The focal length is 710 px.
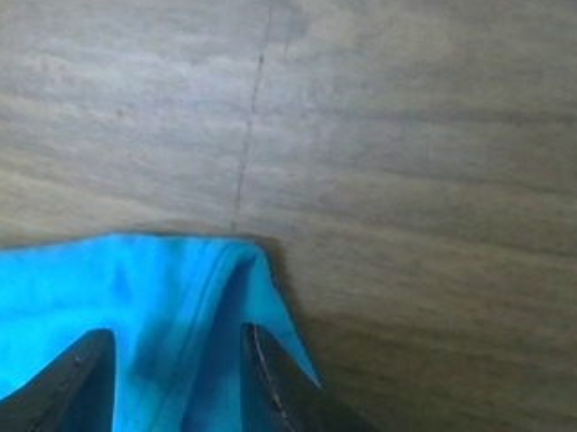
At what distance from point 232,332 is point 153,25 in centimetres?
7.1

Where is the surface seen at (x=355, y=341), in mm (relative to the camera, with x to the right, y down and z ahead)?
(14, 27, 154)

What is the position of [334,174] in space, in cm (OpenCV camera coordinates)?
(0.9, -0.8, 15.1)

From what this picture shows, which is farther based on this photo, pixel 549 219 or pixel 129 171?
pixel 129 171

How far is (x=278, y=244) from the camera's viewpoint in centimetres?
15.7

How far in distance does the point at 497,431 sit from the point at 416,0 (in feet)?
0.285

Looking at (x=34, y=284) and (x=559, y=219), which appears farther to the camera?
(x=34, y=284)

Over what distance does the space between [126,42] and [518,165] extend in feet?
0.290

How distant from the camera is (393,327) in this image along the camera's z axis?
15.1cm

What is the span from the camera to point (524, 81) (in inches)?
5.40

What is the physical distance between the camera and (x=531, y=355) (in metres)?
0.143

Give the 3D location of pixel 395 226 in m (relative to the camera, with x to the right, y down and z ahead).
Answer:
(0.021, 0.002, 0.148)

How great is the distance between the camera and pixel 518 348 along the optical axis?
5.67 inches

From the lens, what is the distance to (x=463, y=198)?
0.470ft

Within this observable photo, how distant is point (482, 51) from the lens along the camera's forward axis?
0.139 m

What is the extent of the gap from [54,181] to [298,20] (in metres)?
0.072

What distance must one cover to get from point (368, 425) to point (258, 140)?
0.256 feet

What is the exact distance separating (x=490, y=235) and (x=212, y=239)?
0.058 m

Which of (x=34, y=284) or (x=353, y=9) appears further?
(x=34, y=284)

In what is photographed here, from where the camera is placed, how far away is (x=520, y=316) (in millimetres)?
143

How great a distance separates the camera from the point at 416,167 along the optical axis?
5.72 inches
